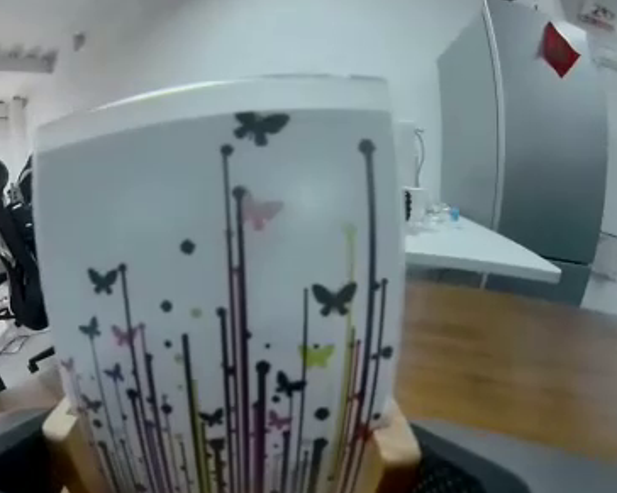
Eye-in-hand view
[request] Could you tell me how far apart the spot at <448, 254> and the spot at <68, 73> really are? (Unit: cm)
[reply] 377.0
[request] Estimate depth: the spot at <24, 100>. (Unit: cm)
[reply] 217.7
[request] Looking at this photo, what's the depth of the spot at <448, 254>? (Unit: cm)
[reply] 41.0
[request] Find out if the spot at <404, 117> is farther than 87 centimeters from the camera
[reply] yes
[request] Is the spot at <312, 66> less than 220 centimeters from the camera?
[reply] yes
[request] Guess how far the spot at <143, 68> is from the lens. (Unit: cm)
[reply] 166.1
